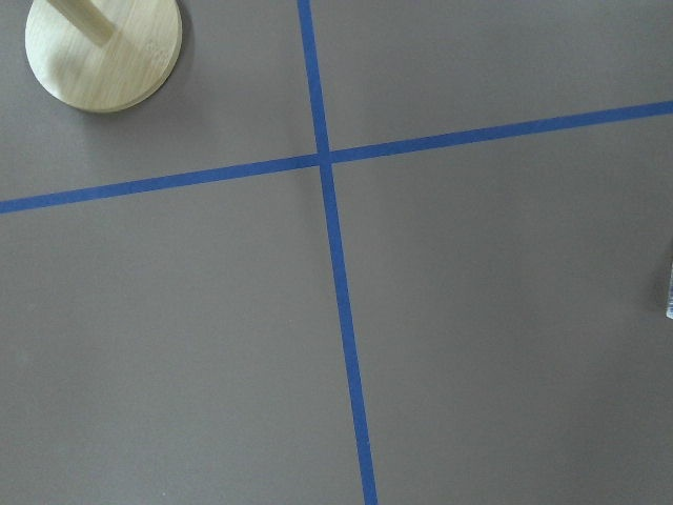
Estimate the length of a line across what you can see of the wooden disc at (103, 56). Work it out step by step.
Physical span ≈ 12.3 cm
Edges: (27, 56), (177, 56)
Span in pixels = 177 - 27 = 150 px
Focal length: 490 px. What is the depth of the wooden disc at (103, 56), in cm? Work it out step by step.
Distance from the camera = focal length * physical span / span in pixels = 490 * 12.3 / 150 = 40.2 cm
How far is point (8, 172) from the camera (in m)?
0.401
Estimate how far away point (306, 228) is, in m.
0.388
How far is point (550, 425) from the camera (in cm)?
37.3
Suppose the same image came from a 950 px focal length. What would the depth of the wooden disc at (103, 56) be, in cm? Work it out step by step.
Distance from the camera = focal length * physical span / span in pixels = 950 * 12.3 / 150 = 77.9 cm
